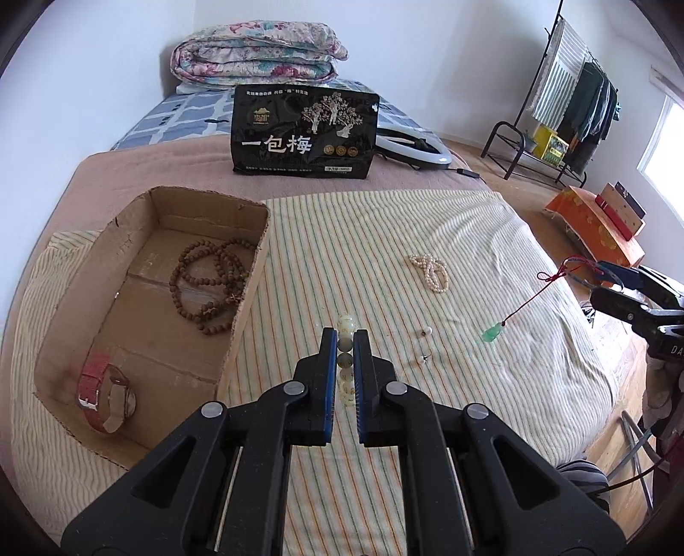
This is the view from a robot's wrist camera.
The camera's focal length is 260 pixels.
[request] At what distance from the camera does the black metal clothes rack appear? Report lengths in centimetres. Just the number.
[reply] 113.3
